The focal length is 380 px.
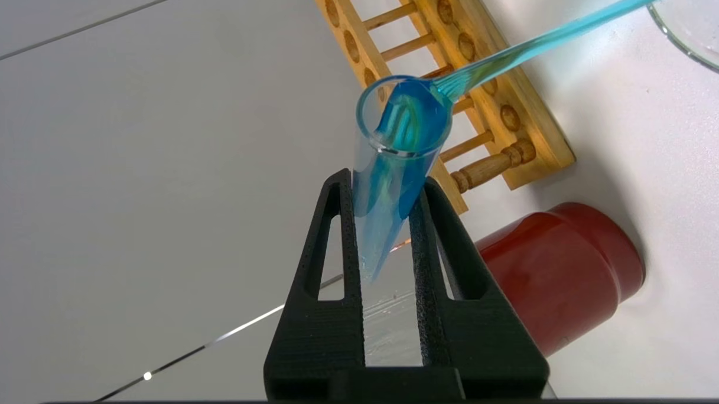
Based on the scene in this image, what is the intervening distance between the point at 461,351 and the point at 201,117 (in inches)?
17.36

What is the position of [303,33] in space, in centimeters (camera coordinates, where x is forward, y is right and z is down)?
(47.4, -7.0, -21.3)

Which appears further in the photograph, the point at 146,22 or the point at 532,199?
the point at 146,22

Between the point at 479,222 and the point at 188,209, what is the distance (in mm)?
319

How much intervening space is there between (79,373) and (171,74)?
1.120 feet

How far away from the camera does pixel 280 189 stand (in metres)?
0.44

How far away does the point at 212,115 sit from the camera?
0.44 m

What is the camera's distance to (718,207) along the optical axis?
0.570 feet

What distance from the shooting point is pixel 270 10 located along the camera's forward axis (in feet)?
1.56

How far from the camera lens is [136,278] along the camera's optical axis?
0.40 m

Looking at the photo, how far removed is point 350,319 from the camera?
0.261 ft

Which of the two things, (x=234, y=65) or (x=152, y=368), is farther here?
(x=234, y=65)

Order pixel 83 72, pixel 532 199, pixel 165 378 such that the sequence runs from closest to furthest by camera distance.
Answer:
pixel 532 199, pixel 165 378, pixel 83 72

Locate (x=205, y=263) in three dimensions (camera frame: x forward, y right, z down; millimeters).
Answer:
(414, -169, 68)

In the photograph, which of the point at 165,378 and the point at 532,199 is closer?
the point at 532,199

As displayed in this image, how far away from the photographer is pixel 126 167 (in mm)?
421

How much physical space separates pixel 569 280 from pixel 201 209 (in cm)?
36.2

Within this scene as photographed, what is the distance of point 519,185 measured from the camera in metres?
0.28

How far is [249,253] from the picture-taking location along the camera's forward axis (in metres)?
0.42

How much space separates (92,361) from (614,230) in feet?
1.57

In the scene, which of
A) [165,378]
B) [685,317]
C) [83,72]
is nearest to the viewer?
[685,317]

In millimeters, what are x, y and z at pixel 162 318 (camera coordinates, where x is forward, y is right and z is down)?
(400, -209, 123)

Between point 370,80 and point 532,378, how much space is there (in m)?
0.22
